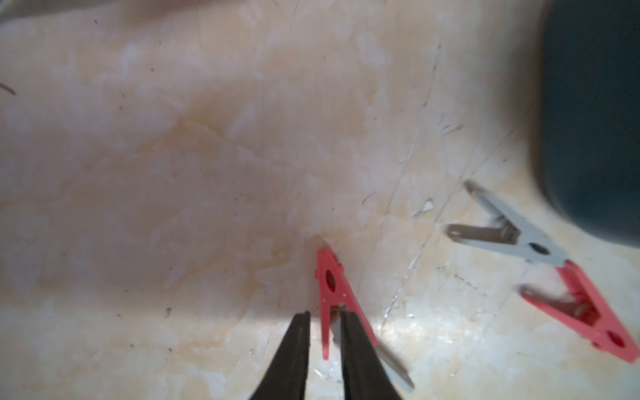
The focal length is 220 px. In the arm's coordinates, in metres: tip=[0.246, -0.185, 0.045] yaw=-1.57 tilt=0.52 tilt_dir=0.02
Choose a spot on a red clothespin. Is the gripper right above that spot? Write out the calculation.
Red clothespin: pixel (336, 293)
Where the gripper would land: (323, 297)
Offset right in the image ~ 0.007 m
Offset up in the image ~ 0.002 m
Image right, in the arm's axes = (cos(yaw), sin(yaw)) = (cos(-1.57), sin(-1.57)) = (0.001, -1.000)
Image up, in the arm's axes = (-sin(yaw), cos(yaw)) = (1.000, 0.001)
Move = offset right * image right + offset up * image up = 0.007 * (0.001, -1.000) + 0.002 * (1.000, 0.001) = (0.002, -0.007) m
Target = tip + move = (0.246, -0.185) + (0.002, -0.007) = (0.248, -0.192) m
Distance to move = sqrt(0.002**2 + (-0.007)**2) = 0.007 m
Lined up (within 0.02 m)? 0.007 < 0.02, so yes
